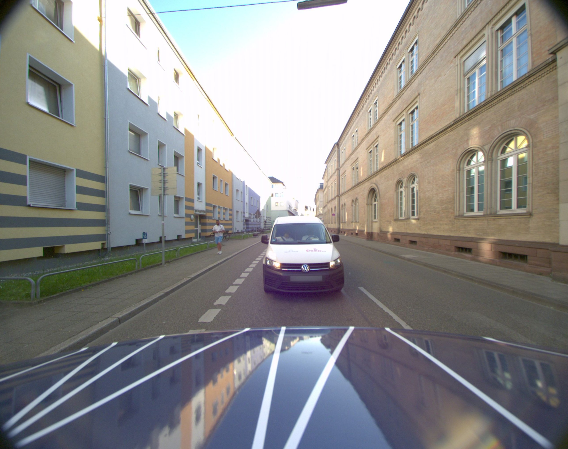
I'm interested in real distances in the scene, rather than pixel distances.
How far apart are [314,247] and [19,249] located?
25.2 feet

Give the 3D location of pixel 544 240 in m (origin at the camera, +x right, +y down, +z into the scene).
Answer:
(7.34, 0.46, 5.68)

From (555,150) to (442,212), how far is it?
14.4 ft

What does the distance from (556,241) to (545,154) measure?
7.87 feet

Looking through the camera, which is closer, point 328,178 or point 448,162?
point 448,162

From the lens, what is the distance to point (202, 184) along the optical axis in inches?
641

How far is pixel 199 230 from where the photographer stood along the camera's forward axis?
16.6 metres

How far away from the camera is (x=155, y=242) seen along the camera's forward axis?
10.7 meters

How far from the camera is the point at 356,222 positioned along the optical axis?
22.9 meters

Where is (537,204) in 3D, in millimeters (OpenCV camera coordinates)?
(7319, -568, 5836)

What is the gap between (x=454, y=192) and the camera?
29.2ft

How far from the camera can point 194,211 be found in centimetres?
1504

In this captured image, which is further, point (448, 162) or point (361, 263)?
point (448, 162)

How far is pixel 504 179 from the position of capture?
23.6 ft

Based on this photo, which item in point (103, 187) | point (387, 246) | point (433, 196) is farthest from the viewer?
point (387, 246)

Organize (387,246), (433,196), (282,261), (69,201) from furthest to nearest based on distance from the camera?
(387,246), (433,196), (69,201), (282,261)

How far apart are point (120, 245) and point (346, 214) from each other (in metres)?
24.4

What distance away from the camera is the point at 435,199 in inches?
396

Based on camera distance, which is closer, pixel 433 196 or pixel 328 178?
pixel 433 196

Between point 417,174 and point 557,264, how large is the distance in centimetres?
758

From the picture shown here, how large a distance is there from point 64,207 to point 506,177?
49.7 ft

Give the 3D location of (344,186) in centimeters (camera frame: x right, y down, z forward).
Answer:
(854, -544, 2869)

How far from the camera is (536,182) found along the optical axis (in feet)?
19.2
